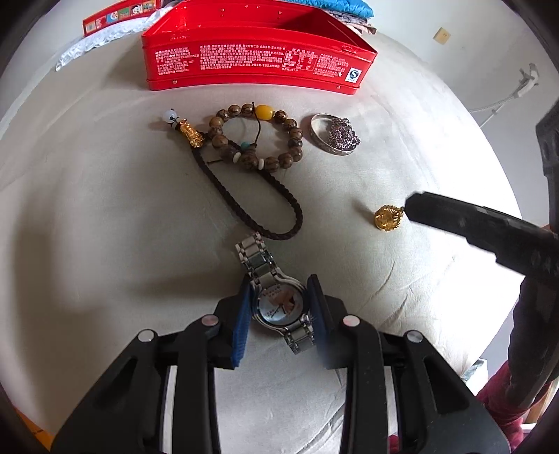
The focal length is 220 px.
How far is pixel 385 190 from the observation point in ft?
0.555

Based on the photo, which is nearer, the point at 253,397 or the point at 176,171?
the point at 253,397

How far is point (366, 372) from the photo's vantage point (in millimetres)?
50

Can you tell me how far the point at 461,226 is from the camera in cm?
8.3

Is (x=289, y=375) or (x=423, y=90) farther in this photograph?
(x=423, y=90)

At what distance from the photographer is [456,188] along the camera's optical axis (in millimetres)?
207

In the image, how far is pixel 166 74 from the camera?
0.480 feet

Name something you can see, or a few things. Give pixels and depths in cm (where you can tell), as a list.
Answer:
- dark braided cord (258, 200)
- silver bangle (335, 134)
- open red tin box (254, 62): 16.1 cm
- wooden bead bracelet (256, 135)
- silver wristwatch (278, 304): 10.7 cm

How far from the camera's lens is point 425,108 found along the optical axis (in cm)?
27.1

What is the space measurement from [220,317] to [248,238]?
0.054 metres

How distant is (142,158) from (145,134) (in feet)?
0.086

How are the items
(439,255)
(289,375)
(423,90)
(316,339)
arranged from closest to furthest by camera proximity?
(316,339) < (289,375) < (439,255) < (423,90)

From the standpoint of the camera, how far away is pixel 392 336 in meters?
0.072

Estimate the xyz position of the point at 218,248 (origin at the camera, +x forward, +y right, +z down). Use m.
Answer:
(0.124, -0.037, 0.011)

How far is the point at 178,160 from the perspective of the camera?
0.453 ft

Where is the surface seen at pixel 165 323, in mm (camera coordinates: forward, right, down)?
(103, -66, 55)

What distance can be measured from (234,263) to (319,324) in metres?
0.062

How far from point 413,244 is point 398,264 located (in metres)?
0.027
